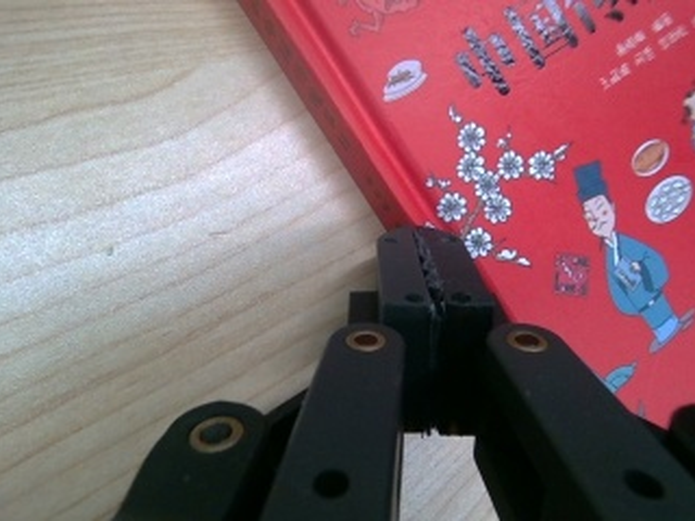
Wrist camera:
[request] Between the red cover at (613, 163) and the spot at (504, 450), which is further from where the shot was taken?
[reply] red cover at (613, 163)
[request] Give me the depth of the spot at (457, 51). I need it in m. Digits only.
[reply] 0.105
[request] What's the depth to the spot at (609, 189)? I need it in m. Digits only.
[reply] 0.115
[request] I want to know how far the red cover at (613, 163) is from the spot at (504, 450). I need it in m. Digits only.
[reply] 0.086
[request] What's the distance from my viewpoint to the spot at (559, 324)? I need it in m. Digits only.
[reply] 0.104
[request] The spot at (641, 469) is how far from the camera? I need it in m. Digits only.
[reply] 0.047
